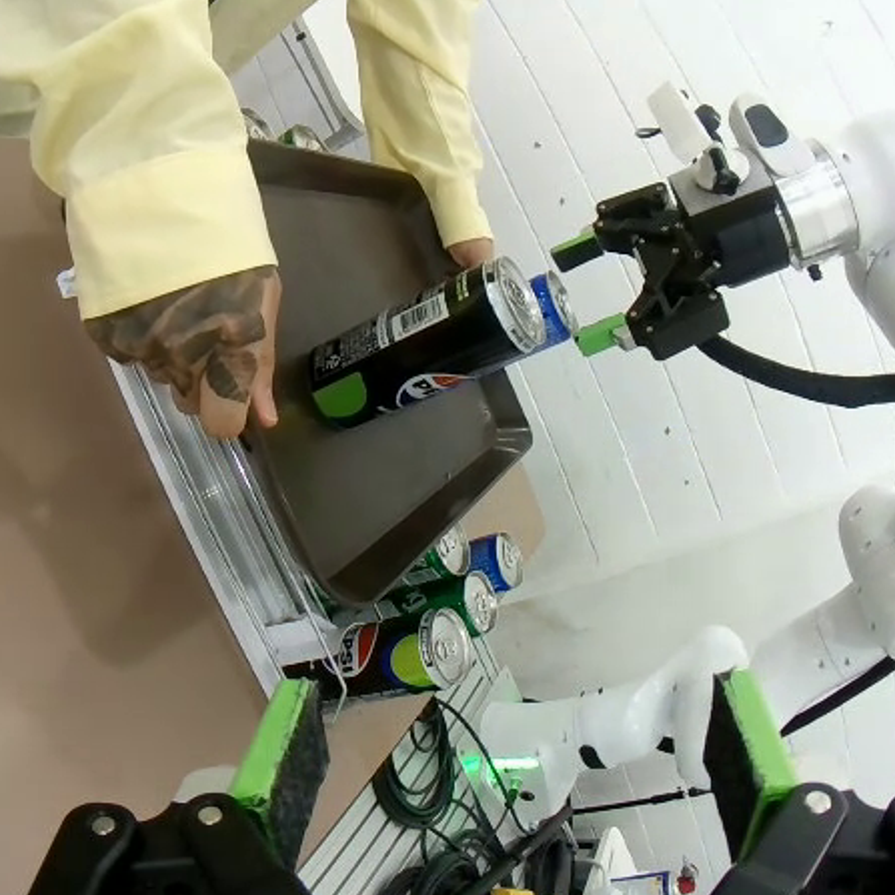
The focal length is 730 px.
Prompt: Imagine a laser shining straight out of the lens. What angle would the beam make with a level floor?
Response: 26 degrees

